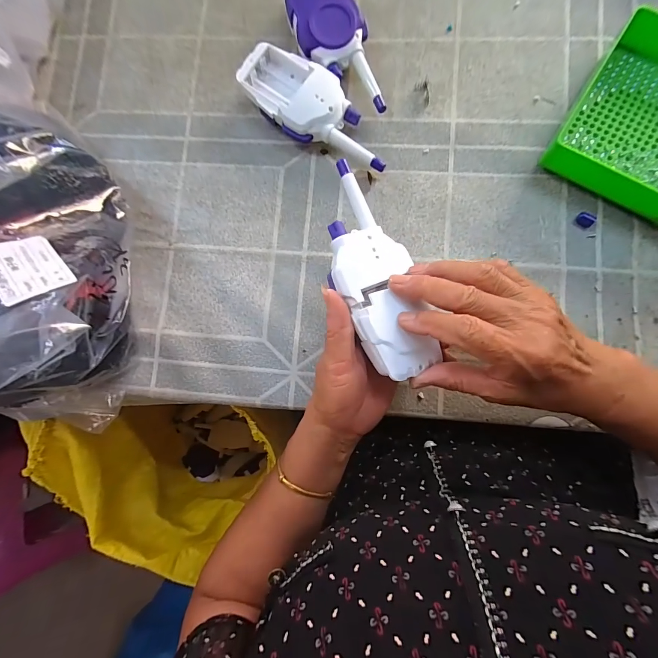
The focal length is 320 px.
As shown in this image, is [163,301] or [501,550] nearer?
[501,550]

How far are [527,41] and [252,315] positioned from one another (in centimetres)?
37.6

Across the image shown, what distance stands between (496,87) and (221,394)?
0.400m

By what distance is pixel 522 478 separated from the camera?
0.859 feet

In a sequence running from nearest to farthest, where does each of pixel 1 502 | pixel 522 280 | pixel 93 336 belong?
pixel 522 280 < pixel 93 336 < pixel 1 502

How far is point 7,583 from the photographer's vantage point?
607mm

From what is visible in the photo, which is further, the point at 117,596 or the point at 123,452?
the point at 117,596

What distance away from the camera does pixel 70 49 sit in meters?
0.338

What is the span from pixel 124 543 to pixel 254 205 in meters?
0.448

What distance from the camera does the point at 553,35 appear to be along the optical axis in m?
0.309

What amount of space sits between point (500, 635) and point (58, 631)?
1461 mm

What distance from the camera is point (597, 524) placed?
0.635ft

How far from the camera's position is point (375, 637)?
161 millimetres

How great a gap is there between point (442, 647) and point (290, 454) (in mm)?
155

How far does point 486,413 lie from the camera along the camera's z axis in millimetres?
289

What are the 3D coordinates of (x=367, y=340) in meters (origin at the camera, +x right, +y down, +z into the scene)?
(0.028, 0.008, 0.230)

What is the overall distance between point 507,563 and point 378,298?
0.175 m

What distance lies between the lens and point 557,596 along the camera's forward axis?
0.552ft

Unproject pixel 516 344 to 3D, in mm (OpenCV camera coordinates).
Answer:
(109, 9, 186)

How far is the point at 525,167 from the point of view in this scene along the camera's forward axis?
11.97 inches

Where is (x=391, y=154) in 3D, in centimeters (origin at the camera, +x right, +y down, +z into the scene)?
(6.1, -17.3, 31.7)

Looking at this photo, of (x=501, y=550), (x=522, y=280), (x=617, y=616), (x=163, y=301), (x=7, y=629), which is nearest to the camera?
(x=617, y=616)

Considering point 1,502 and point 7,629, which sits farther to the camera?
point 7,629
